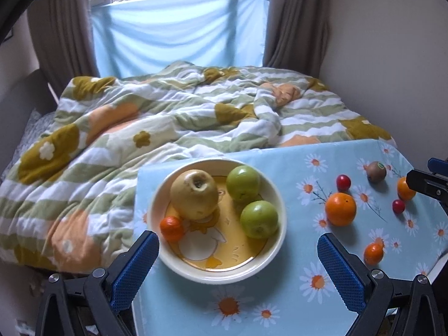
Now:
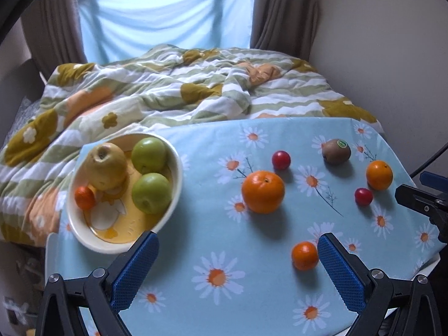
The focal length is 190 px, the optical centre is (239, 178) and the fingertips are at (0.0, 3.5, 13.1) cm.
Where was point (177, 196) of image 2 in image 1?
[285, 220]
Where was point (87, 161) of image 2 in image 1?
[178, 189]
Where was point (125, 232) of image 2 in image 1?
[230, 259]
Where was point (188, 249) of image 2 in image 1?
[292, 263]
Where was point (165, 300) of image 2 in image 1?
[280, 311]
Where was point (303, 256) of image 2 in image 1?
[375, 254]
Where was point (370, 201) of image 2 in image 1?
[403, 210]
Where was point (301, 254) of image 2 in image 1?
[373, 253]
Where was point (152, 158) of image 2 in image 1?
[252, 186]
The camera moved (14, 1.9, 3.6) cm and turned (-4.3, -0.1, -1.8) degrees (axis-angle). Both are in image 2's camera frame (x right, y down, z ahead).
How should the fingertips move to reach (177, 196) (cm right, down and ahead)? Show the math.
In image 1: (285, 220)
Lens distortion: small
Without the rotation = (285, 220) rotated by (4.3, 0.1, 1.8) degrees = (284, 207)
Parallax in x = 284 - 177 = 107 px
Pixels from centre = 284 - 239 = 45 px
Depth = (focal length * move right - pixels from centre * move ahead) / parallax = (190 * 14 - 45 * 3.6) / 107 = (2660 - 162) / 107 = 2498 / 107 = 23.3 cm
Right of the camera: about -8.0 cm
Down from the camera: about 2.3 cm
Offset = (right, down, depth) - fingertips = (-8.0, 2.3, 23.3) - (0.0, 3.5, 13.1) = (-8.0, -1.2, 10.2) cm
Between the fingers? no
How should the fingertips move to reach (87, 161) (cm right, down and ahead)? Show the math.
In image 1: (178, 189)
Lens distortion: too large to triangulate
Estimated depth: about 20.6 cm
Right of the camera: about -21.7 cm
Down from the camera: about -2.4 cm
Offset = (right, down, depth) - fingertips = (-21.7, -2.4, 20.6) - (0.0, 3.5, 13.1) = (-21.7, -5.9, 7.5) cm
Between the fingers? no
